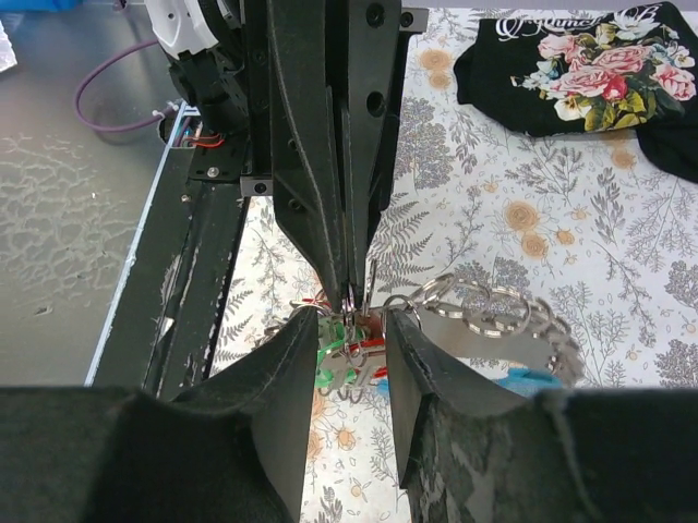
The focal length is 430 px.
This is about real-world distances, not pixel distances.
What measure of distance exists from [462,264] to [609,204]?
0.651ft

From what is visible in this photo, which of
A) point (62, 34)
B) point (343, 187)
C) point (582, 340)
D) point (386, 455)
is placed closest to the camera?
point (343, 187)

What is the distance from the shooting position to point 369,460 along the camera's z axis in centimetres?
41.3

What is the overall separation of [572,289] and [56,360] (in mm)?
579

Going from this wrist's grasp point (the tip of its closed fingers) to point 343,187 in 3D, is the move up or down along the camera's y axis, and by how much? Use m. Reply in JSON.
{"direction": "up", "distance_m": 0.050}

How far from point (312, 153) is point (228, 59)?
18.8cm

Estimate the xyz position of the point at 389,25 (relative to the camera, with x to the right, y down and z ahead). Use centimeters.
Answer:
(1.4, -9.3, 16.3)

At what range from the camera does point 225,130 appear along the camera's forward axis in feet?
1.858

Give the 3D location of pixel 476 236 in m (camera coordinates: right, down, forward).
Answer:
(0.145, -0.035, 0.504)

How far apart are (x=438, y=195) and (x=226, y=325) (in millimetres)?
297

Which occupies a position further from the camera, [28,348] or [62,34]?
[62,34]

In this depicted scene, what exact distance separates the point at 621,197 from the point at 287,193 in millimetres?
475

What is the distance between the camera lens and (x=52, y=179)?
57.5 centimetres

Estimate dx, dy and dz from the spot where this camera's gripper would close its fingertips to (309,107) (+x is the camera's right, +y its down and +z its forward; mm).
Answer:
(-16, -79, 13)

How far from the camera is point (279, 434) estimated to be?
7.6 cm

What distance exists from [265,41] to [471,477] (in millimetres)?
177

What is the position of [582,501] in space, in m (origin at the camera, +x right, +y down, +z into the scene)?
(0.016, 0.016, 0.029)

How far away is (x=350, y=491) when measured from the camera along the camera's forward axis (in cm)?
40.3

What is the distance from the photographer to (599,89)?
52.1 centimetres

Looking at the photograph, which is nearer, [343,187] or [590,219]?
[343,187]

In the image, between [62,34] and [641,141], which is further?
[62,34]

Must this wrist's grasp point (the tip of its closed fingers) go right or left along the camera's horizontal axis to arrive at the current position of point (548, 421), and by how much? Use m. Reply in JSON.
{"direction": "right", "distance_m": 0.016}

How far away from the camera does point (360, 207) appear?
163 mm

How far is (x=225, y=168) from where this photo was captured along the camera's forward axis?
0.555m

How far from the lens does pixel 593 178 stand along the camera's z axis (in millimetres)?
527

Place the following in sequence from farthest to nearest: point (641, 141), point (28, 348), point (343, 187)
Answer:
1. point (641, 141)
2. point (28, 348)
3. point (343, 187)

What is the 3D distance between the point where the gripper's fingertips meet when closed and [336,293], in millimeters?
13
